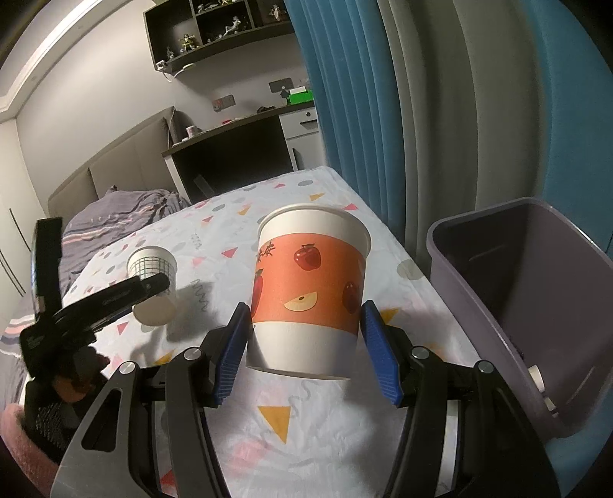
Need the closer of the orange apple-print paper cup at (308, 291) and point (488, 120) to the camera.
The orange apple-print paper cup at (308, 291), by the look of it.
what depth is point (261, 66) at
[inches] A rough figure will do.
54 in or so.
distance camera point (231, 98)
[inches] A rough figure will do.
The depth is 58 in.
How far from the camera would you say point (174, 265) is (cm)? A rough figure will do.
Estimated at 26 cm.
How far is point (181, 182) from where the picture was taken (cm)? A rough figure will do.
Close to 126 cm.
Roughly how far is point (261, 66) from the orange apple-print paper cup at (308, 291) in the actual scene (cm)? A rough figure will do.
That's roughly 192 cm.
